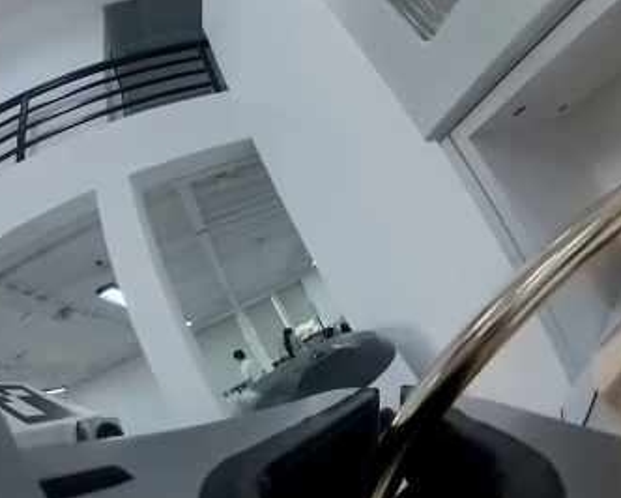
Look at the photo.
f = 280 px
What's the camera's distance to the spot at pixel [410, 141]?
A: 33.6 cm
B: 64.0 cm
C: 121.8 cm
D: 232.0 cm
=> B
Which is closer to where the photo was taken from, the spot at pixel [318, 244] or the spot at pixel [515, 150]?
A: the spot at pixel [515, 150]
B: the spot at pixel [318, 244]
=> A
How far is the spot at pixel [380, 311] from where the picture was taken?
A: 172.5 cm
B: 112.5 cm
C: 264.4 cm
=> B
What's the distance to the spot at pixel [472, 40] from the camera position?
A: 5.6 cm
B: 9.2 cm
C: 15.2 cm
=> C
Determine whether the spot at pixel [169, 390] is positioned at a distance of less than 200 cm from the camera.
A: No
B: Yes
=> B
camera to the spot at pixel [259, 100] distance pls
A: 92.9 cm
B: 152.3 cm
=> B
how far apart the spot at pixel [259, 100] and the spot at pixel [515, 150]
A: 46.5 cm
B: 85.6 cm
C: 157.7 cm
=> C
